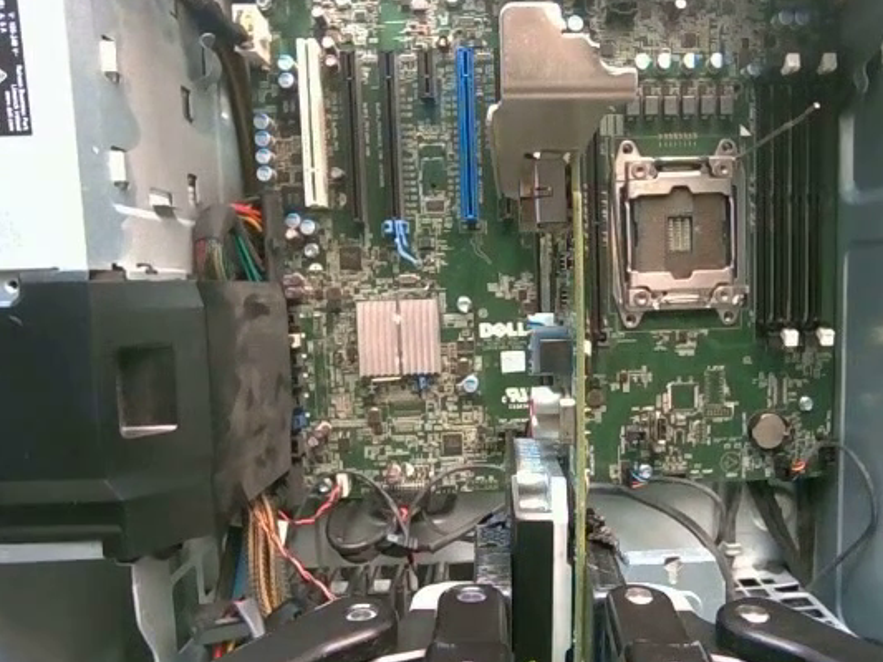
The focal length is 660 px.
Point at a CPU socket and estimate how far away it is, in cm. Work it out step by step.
Pixel: (676, 222)
Edges: (675, 157), (680, 310)
Span in the image = sqrt((680 - 675)^2 + (310 - 157)^2) = 153 px
True span: about 8.4 cm
Distance from the camera = focal length * true span / span in the image = 660 * 8.4 / 153 = 36.2 cm
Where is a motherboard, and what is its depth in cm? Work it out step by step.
Pixel: (431, 285)
Edges: (282, 226), (831, 210)
Span in the image = sqrt((831 - 282)^2 + (226 - 210)^2) = 549 px
True span: about 30.3 cm
Distance from the camera = focal length * true span / span in the image = 660 * 30.3 / 549 = 36.4 cm
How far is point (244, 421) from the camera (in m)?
0.28
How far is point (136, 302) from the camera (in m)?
0.22
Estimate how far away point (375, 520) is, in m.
0.37
